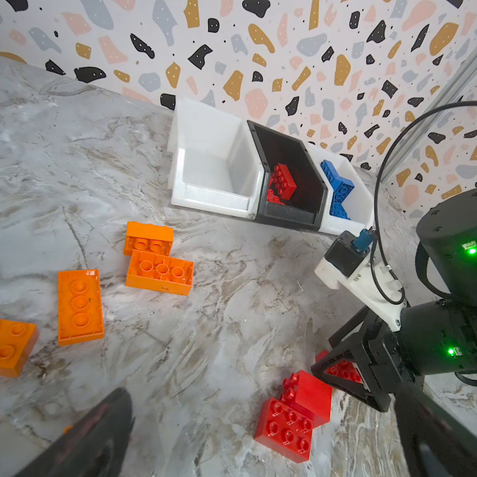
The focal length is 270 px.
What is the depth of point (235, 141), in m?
0.47
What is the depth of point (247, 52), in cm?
52.8
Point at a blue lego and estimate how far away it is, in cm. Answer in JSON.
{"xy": [343, 186], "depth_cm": 53.1}
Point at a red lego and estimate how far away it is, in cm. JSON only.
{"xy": [284, 428], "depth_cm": 24.4}
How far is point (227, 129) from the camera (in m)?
0.46
